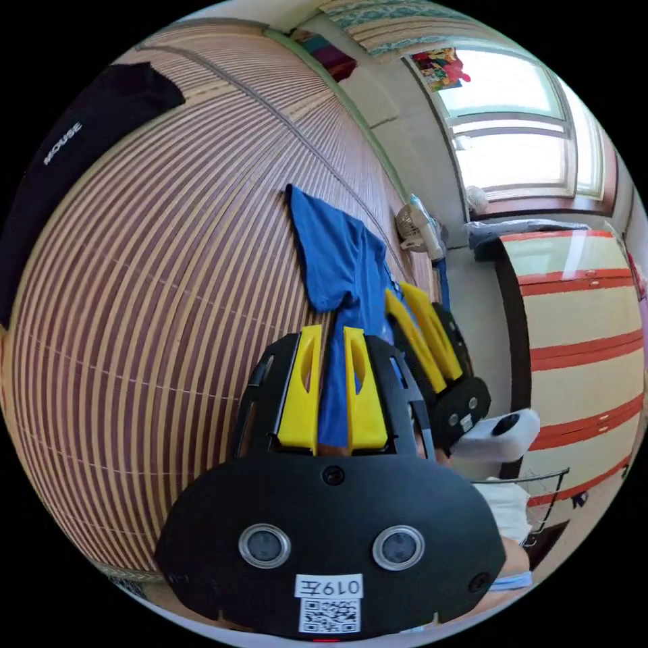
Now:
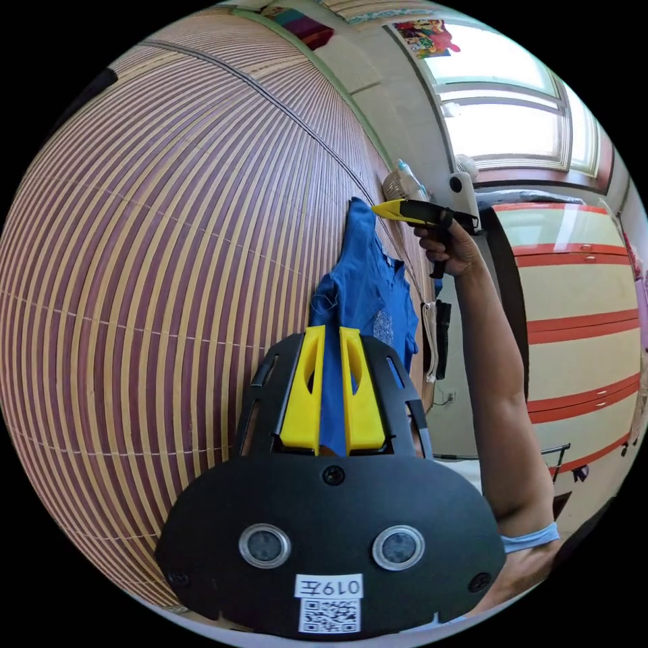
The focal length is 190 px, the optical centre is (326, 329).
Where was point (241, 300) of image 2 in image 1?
[286, 301]
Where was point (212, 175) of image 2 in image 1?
[269, 211]
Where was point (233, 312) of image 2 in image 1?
[281, 307]
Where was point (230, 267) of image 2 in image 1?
[280, 278]
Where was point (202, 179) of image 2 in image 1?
[263, 213]
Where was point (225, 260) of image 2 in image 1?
[277, 273]
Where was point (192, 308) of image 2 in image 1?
[256, 300]
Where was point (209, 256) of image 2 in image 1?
[268, 269]
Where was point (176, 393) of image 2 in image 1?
[237, 353]
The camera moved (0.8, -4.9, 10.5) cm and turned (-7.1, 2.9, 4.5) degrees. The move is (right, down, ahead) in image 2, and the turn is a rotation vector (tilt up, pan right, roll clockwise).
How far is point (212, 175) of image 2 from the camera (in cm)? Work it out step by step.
Match in image 1: (269, 211)
Lens distortion: too large to triangulate
Estimated depth ~ 17.5 cm
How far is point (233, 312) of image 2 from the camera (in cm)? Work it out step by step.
Match in image 1: (281, 307)
Lens distortion: too large to triangulate
Estimated depth ~ 20.6 cm
